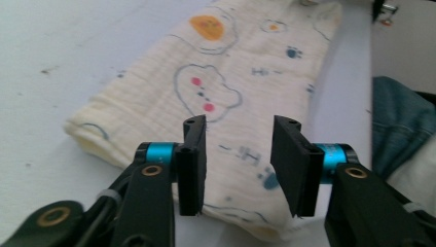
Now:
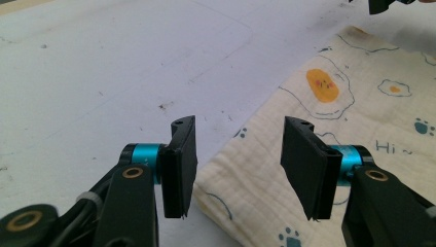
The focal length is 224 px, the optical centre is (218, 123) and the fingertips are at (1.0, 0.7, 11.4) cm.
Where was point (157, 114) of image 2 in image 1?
[39, 79]
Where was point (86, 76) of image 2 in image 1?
out of view
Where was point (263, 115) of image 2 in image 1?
[150, 58]
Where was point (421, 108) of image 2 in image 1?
[293, 39]
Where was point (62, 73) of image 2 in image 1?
out of view
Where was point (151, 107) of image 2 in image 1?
[32, 73]
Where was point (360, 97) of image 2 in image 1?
[243, 36]
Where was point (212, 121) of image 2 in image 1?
[99, 77]
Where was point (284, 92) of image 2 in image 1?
[172, 37]
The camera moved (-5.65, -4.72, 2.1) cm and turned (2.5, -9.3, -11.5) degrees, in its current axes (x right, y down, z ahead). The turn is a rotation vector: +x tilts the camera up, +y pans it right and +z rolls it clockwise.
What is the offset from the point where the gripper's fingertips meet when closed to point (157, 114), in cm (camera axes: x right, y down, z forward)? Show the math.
In image 1: (39, 79)
Lens distortion: small
With the camera's turn undone = (39, 79) rotated by (-2.5, 9.3, 11.5) degrees = (103, 65)
Shift in x = 103 - 157 = -54 px
Pixels from centre = 103 - 218 = -115 px
Depth = (focal length · move right - pixels from centre · move ahead) / shift = (224 · (-5.65) - (-115) · 2.1) / (-54) = (-1265.6 - (-241.5)) / (-54) = -1024.1 / (-54) = 19.0 cm
Right of the camera = (x - centre x) · depth / focal length = (157 - 218) · 19.0 / 224 = -5.2 cm
Down from the camera = (y - centre y) · depth / focal length = (114 - 123) · 19.0 / 224 = -0.8 cm
From the fingertips = (right, down, depth) - fingertips = (-5.2, -0.8, 19.0) - (1.0, 0.7, 11.4) = (-6.2, -1.5, 7.6) cm
Between the fingers? no
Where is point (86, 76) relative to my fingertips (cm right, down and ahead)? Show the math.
In image 1: out of view, so can't triangulate
Depth ≈ 21.0 cm
Right of the camera = (x - centre x) · depth / focal length = (86 - 218) · 21.0 / 224 = -12.4 cm
Down from the camera = (y - centre y) · depth / focal length = (76 - 123) · 21.0 / 224 = -4.4 cm
From the fingertips = (right, down, depth) - fingertips = (-12.4, -4.4, 21.0) - (1.0, 0.7, 11.4) = (-13.4, -5.1, 9.6) cm
Between the fingers? no
